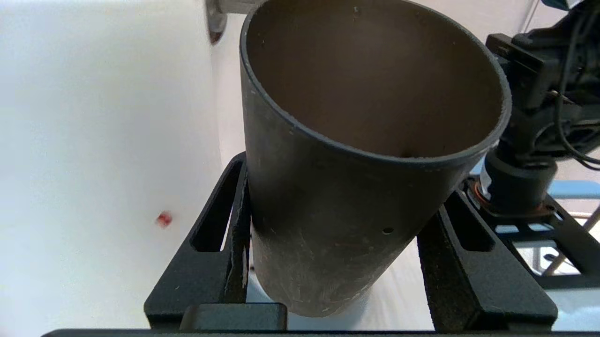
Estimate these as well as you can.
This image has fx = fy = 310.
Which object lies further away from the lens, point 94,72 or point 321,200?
point 94,72
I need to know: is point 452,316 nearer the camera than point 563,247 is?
yes
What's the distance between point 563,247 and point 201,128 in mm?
about 466 millimeters
